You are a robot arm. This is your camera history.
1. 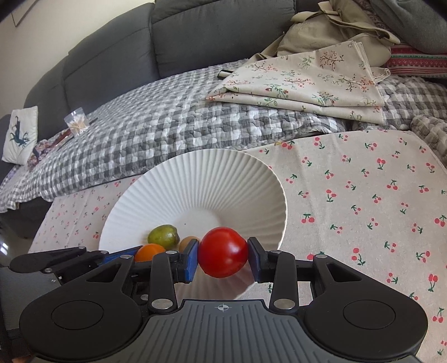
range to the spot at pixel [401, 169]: 18.7 cm
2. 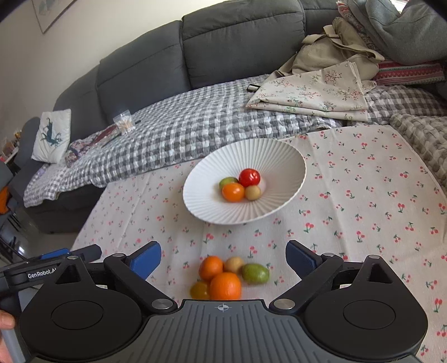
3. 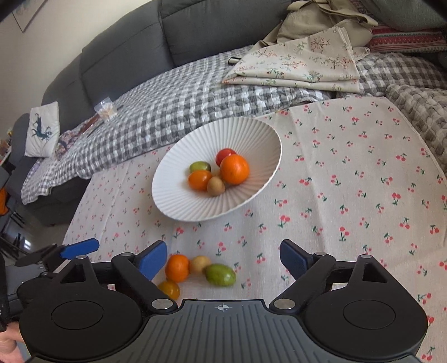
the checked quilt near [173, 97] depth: 49.2 cm
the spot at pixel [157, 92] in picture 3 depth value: 61.0 cm
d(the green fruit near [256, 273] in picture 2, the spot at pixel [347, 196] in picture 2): 18.8 cm
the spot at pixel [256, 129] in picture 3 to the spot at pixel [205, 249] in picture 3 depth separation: 5.8 cm
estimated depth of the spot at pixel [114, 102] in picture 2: 98.2 cm
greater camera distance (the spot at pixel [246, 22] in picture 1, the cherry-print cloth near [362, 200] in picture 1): The spot at pixel [246, 22] in picture 1
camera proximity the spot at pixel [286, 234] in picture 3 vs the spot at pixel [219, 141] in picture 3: The spot at pixel [286, 234] in picture 3
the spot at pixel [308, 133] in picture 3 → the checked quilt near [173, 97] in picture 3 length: 35.4 cm
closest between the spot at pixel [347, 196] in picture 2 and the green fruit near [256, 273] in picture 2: The green fruit near [256, 273] in picture 2
